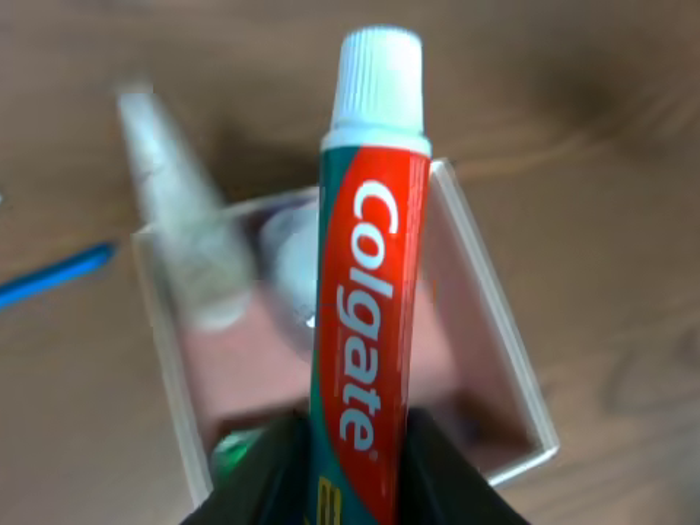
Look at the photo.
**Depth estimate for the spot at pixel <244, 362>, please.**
338 mm

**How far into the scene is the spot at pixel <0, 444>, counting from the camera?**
295 mm

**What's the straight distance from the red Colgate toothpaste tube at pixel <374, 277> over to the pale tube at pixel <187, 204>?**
101 mm

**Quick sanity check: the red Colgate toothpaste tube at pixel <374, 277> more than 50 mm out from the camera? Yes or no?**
Yes

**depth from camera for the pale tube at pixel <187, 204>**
156 mm

